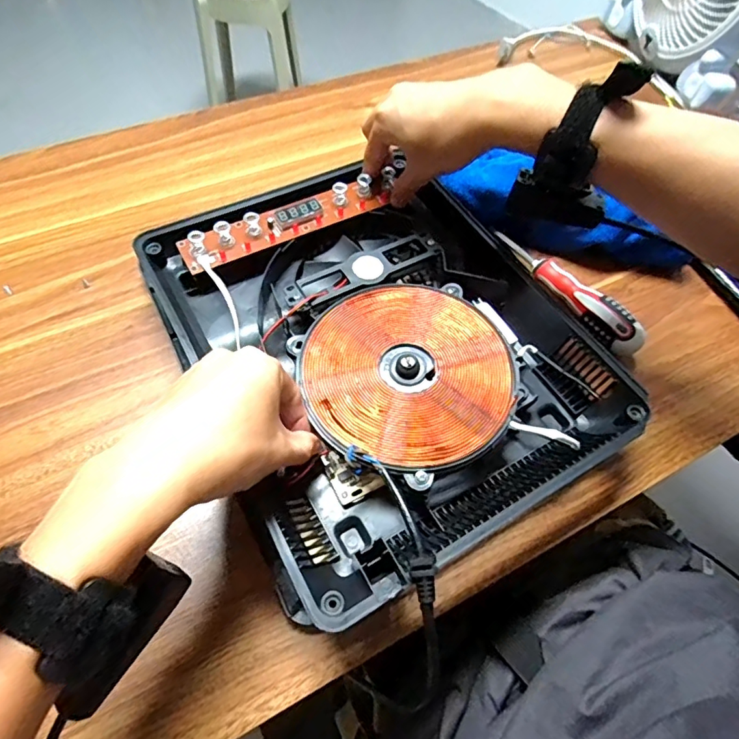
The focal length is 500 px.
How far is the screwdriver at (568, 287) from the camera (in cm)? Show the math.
Opposite edges: (497, 231), (630, 357)
Actual span parallel to the image plane ≈ 16.6 cm
Span in pixels = √((630 - 497)² + (357 - 231)²) = 183 px
Distance = focal length · actual span / span in pixels = 500 · 16.6 / 183 = 45.4 cm
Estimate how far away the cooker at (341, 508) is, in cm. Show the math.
Opposite edges: (301, 180), (461, 558)
Actual span parallel to the image plane ≈ 32.4 cm
Span in pixels = √((461 - 301)² + (558 - 180)²) = 410 px
Distance = focal length · actual span / span in pixels = 500 · 32.4 / 410 = 39.5 cm
